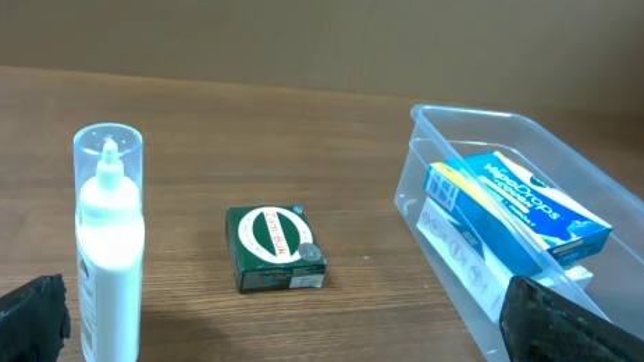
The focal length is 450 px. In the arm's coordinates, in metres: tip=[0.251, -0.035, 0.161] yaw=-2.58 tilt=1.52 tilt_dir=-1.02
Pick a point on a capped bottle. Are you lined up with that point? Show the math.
Capped bottle: pixel (109, 256)
Spot straight below the gripper: below the picture
Offset right in the picture ~ -0.071 m
Offset up in the picture ~ 0.082 m
Picture right, in the arm's axes = (cos(yaw), sin(yaw)) = (cos(-2.58), sin(-2.58)) = (-0.846, -0.533)
Picture up, in the arm's axes = (-sin(yaw), cos(yaw)) = (0.533, -0.846)
Move = offset right * picture right + offset up * picture up = -0.071 * (-0.846, -0.533) + 0.082 * (0.533, -0.846) = (0.104, -0.032) m
Target = tip + move = (0.251, -0.035) + (0.104, -0.032) = (0.355, -0.067) m
Distance to move = sqrt(0.104**2 + (-0.032)**2) = 0.109 m
Lined up (within 0.02 m)? 0.109 >= 0.02, so no
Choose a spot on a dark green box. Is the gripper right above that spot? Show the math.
Dark green box: pixel (276, 248)
Spot straight below the gripper: below the picture
Offset right in the picture ~ 0.008 m
Offset up in the picture ~ 0.178 m
Picture right, in the arm's axes = (cos(yaw), sin(yaw)) = (cos(-2.58), sin(-2.58)) = (-0.846, -0.533)
Picture up, in the arm's axes = (-sin(yaw), cos(yaw)) = (0.533, -0.846)
Move = offset right * picture right + offset up * picture up = 0.008 * (-0.846, -0.533) + 0.178 * (0.533, -0.846) = (0.088, -0.155) m
Target = tip + move = (0.251, -0.035) + (0.088, -0.155) = (0.339, -0.190) m
Distance to move = sqrt(0.088**2 + (-0.155)**2) = 0.178 m
Lined up (within 0.02 m)? 0.178 >= 0.02, so no
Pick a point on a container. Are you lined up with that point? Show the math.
Container: pixel (452, 252)
Spot straight below the gripper: below the picture
Offset right in the picture ~ 0.143 m
Offset up in the picture ~ 0.191 m
Picture right, in the arm's axes = (cos(yaw), sin(yaw)) = (cos(-2.58), sin(-2.58)) = (-0.846, -0.533)
Picture up, in the arm's axes = (-sin(yaw), cos(yaw)) = (0.533, -0.846)
Move = offset right * picture right + offset up * picture up = 0.143 * (-0.846, -0.533) + 0.191 * (0.533, -0.846) = (-0.019, -0.238) m
Target = tip + move = (0.251, -0.035) + (-0.019, -0.238) = (0.232, -0.273) m
Distance to move = sqrt((-0.019)**2 + (-0.238)**2) = 0.239 m
Lined up (within 0.02 m)? 0.239 >= 0.02, so no
